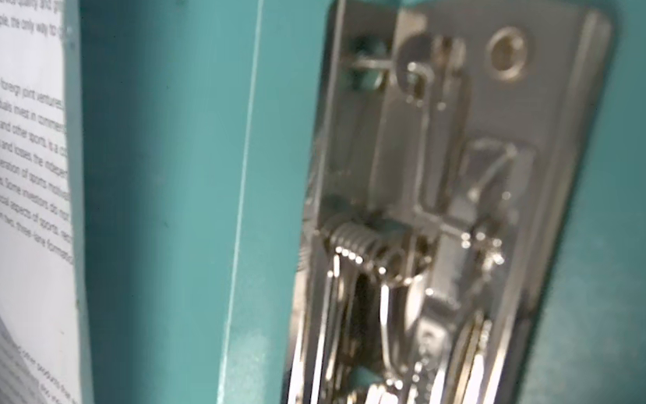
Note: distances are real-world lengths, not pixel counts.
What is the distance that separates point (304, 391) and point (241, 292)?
0.02m

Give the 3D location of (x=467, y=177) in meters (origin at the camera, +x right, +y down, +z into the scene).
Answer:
(0.018, -0.003, 0.068)

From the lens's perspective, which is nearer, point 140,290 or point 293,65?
point 293,65

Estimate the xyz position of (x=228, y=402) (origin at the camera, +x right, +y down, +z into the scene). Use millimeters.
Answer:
(-20, 39, 105)

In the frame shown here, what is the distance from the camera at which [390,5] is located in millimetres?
75

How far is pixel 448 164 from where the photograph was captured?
7.0cm

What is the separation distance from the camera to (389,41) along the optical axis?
73 mm

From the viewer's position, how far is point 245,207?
95 millimetres

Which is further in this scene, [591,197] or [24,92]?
[24,92]

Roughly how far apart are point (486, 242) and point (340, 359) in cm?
2.9

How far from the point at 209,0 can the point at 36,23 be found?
6.7 centimetres

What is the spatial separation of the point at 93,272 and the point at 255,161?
0.215 feet

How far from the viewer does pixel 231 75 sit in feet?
0.31

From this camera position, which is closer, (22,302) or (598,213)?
(598,213)

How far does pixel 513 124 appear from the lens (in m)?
0.07

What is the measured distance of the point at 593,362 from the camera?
2.47 inches

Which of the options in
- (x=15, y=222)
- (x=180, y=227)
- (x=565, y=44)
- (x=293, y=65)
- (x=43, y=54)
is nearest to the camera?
(x=565, y=44)

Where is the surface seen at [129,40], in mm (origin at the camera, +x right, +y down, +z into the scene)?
(-39, -30, 110)

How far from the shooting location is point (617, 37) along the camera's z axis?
0.193 ft

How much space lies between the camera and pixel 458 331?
7.0 cm

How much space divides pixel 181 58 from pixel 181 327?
51 mm

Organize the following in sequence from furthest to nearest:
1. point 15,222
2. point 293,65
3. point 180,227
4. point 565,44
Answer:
point 15,222 > point 180,227 > point 293,65 > point 565,44
